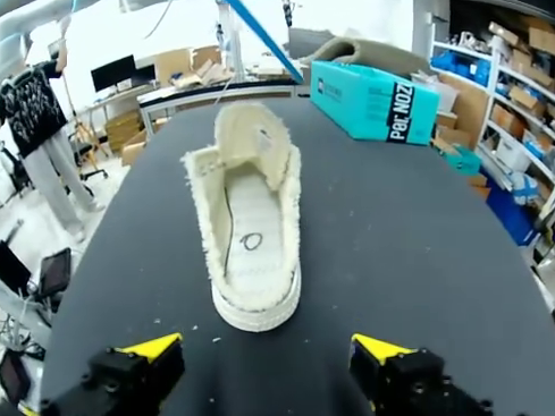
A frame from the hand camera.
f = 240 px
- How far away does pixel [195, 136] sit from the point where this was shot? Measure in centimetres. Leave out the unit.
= 51.5
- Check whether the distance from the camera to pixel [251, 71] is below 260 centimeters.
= Yep.
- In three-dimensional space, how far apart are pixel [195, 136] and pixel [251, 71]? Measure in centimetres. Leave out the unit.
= 118.2
